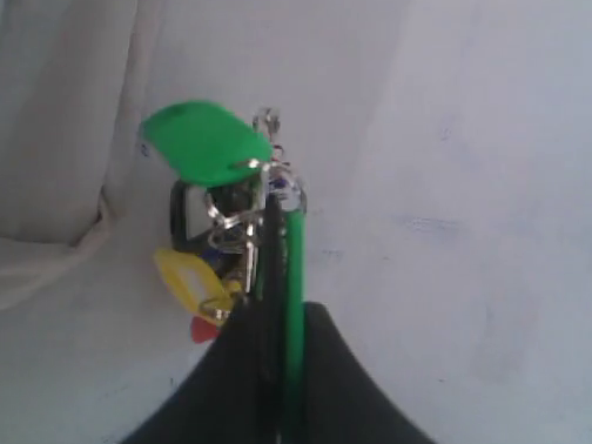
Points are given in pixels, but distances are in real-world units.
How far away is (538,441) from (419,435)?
0.263 meters

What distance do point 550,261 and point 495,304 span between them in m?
0.039

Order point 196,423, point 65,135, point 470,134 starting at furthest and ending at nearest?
point 470,134 → point 65,135 → point 196,423

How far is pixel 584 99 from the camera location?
0.319 metres

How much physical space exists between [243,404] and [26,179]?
0.174m

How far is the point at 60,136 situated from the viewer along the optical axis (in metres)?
0.229

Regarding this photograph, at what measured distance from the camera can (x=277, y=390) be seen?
10.1cm

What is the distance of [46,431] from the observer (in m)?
0.256

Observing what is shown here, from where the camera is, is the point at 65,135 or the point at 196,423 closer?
the point at 196,423

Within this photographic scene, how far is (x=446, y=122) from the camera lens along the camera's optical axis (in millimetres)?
302

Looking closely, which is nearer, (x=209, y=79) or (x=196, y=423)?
(x=196, y=423)

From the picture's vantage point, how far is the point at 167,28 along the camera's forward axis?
27.5 centimetres

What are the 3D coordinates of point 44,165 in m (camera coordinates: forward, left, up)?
(0.226, 0.099, 0.023)

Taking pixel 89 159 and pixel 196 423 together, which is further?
pixel 89 159

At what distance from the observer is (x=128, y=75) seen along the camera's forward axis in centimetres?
26.7

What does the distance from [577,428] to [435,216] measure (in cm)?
13.0

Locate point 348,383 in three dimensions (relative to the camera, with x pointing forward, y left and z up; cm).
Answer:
(8.8, -0.8, -2.4)

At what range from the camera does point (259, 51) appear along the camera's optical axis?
11.17 inches

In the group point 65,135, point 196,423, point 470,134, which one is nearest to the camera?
point 196,423

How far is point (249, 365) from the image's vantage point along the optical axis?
3.69 inches

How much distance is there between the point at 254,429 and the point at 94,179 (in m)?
0.170

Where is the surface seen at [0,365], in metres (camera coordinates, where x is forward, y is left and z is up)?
(0.253, 0.128, -0.062)

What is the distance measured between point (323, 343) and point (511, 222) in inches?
9.23
